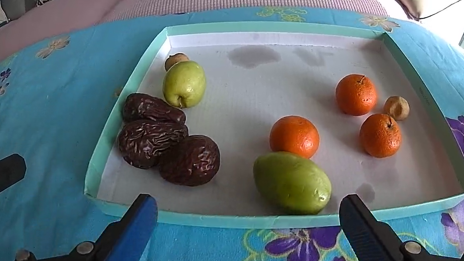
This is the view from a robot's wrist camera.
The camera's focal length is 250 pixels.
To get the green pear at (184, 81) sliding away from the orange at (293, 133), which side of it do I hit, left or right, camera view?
Right
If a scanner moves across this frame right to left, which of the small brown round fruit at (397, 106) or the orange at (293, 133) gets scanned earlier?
The small brown round fruit
